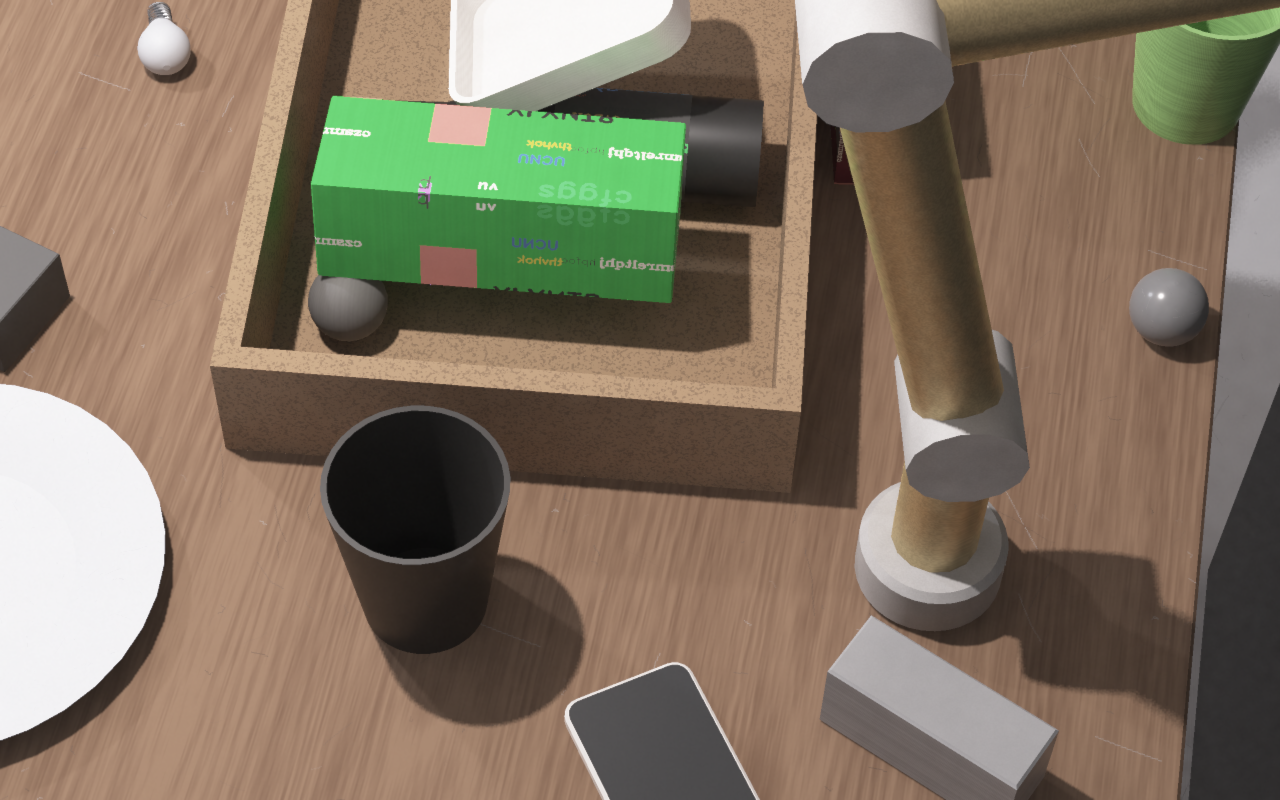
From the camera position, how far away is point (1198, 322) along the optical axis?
1418 mm

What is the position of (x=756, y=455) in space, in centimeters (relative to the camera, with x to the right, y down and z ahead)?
(6.0, 2.9, 135.7)

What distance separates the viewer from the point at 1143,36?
148.2 centimetres

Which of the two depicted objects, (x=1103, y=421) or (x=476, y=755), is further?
(x=1103, y=421)

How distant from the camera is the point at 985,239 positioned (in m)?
1.48

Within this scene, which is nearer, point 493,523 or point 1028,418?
point 493,523

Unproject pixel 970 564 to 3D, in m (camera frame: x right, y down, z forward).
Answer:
(0.166, 0.083, 1.319)

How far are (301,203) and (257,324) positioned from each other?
0.12 metres

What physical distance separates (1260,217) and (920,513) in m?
1.35

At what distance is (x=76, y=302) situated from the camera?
144.5cm

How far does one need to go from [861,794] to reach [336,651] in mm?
272

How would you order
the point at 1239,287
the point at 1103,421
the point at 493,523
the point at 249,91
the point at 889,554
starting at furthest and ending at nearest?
the point at 1239,287 > the point at 249,91 > the point at 1103,421 > the point at 889,554 > the point at 493,523

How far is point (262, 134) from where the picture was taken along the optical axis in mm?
1419

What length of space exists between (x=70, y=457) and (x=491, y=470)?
24.4 centimetres

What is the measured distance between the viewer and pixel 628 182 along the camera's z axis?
136.4 centimetres

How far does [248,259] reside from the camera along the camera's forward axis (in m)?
1.37

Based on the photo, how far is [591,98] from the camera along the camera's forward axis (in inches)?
57.31
